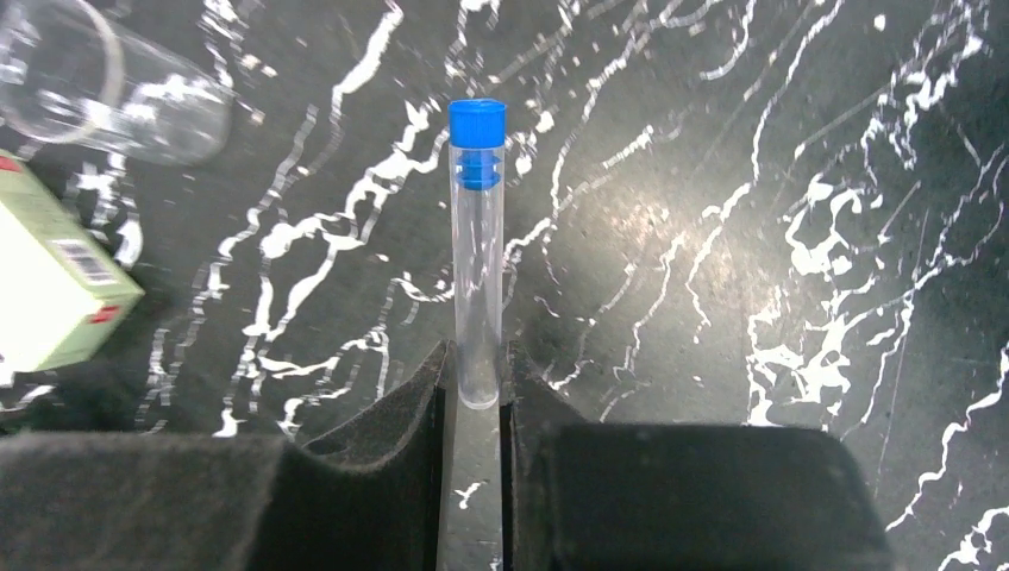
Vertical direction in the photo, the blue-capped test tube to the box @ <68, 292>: down.
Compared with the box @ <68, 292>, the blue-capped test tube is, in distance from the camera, closer.
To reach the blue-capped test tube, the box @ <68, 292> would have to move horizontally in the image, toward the right.
